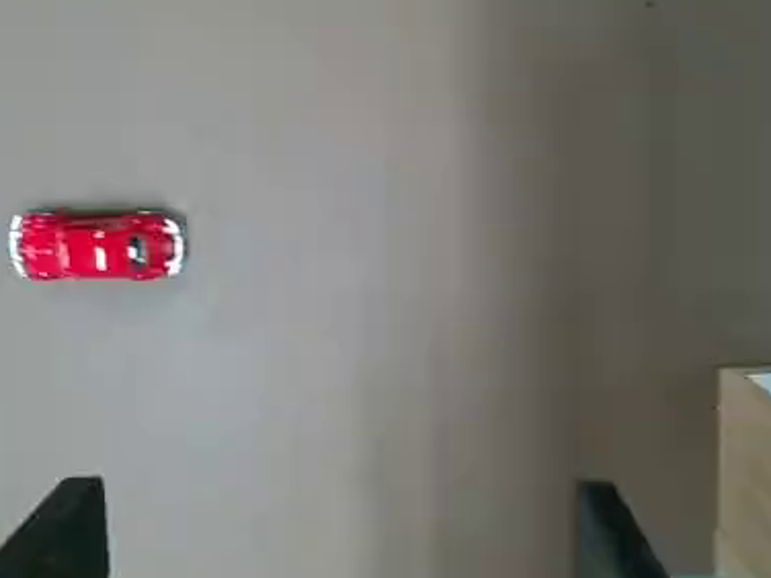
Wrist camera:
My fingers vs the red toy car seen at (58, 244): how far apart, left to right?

From here, 22.1 cm to the left.

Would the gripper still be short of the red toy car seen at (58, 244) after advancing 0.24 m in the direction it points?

yes

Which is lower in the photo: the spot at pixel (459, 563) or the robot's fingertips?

The spot at pixel (459, 563) is lower in the photo.

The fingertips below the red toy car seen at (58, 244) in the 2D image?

Yes.

